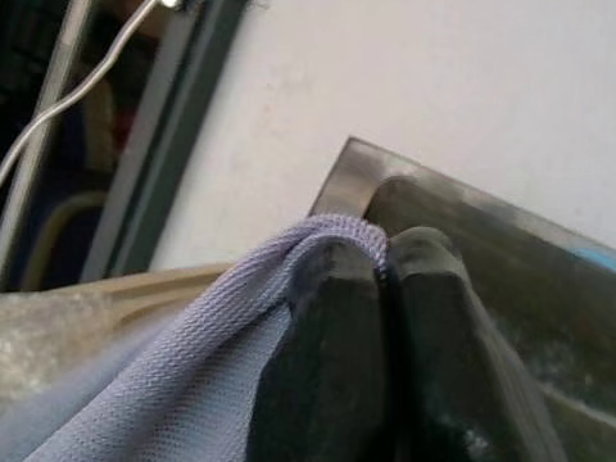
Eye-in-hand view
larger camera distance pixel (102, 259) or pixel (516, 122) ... Pixel (102, 259)
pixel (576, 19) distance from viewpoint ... 50.4 centimeters
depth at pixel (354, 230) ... 9.3 centimeters
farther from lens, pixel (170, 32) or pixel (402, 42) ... Pixel (170, 32)
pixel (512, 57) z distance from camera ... 53.9 centimeters
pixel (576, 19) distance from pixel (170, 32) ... 51.0 centimeters
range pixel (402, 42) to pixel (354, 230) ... 56.8 centimeters
